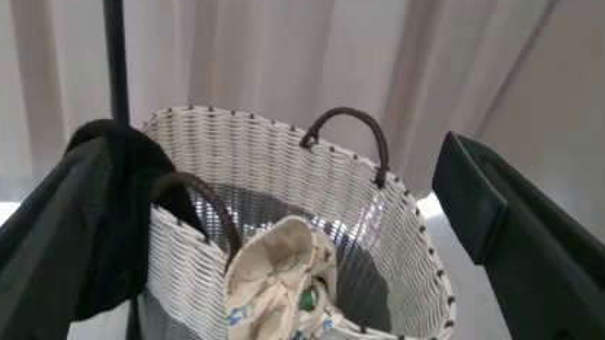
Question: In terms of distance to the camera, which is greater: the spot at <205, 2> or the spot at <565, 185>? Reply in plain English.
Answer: Probably the spot at <565, 185>.

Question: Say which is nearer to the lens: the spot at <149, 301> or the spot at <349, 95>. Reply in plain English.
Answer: Looks like the spot at <149, 301>.

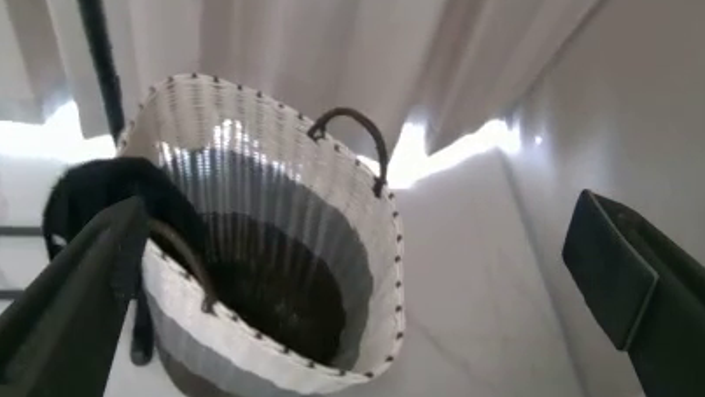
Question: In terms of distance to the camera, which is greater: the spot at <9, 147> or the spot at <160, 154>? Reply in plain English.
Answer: Probably the spot at <9, 147>.

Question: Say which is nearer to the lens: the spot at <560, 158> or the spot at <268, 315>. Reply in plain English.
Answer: Looks like the spot at <268, 315>.

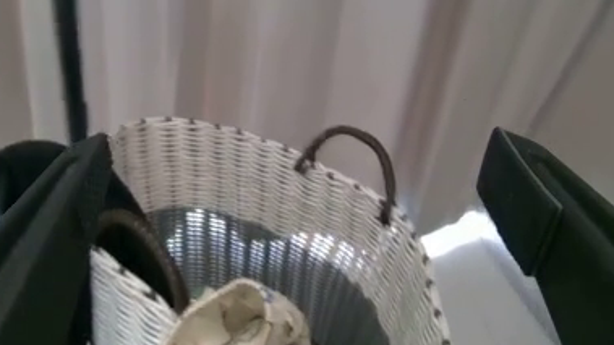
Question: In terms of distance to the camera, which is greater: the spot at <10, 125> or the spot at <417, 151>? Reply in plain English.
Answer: Probably the spot at <417, 151>.

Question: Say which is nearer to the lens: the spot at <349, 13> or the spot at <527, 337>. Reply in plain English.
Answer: Looks like the spot at <349, 13>.

